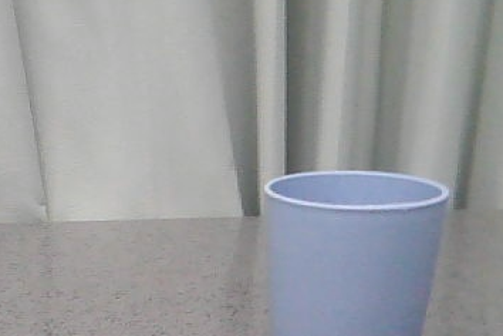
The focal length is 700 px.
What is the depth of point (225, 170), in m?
0.683
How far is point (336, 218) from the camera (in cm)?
27.6
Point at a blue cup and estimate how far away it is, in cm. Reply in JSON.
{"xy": [354, 237], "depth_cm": 27.6}
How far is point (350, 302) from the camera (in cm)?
28.8
